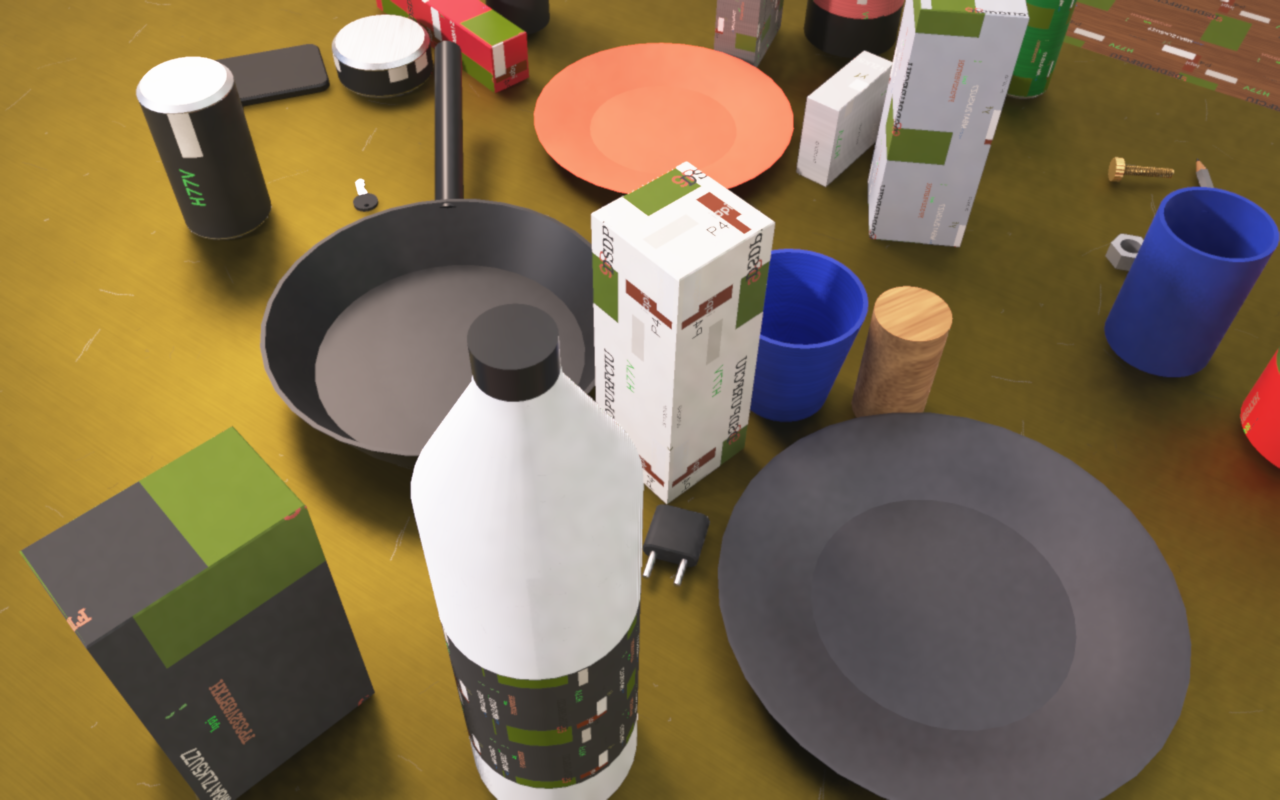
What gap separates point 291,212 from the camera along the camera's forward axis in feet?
2.887

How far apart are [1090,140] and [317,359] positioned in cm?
66.5

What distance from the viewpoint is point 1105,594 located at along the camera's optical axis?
65.2 centimetres

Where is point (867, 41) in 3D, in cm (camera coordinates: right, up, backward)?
(20.8, 32.8, -102.1)

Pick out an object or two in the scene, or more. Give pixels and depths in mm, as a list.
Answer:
- plate (662, 116): 963 mm
- mug (1187, 282): 718 mm

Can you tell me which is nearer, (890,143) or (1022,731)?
(1022,731)

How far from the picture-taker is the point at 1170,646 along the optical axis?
61.9 cm

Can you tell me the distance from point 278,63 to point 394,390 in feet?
1.362

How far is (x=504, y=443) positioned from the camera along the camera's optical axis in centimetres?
37.7

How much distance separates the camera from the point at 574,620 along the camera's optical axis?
426 millimetres

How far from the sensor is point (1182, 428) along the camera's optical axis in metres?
0.748

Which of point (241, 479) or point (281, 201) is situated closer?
point (241, 479)

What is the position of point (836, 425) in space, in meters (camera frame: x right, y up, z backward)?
(0.126, -0.016, -0.715)

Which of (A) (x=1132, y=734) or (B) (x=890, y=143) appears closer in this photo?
(A) (x=1132, y=734)

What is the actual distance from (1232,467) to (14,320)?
2.765ft

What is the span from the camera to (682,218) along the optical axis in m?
0.586

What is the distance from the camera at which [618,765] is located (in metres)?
0.562

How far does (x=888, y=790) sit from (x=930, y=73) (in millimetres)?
465
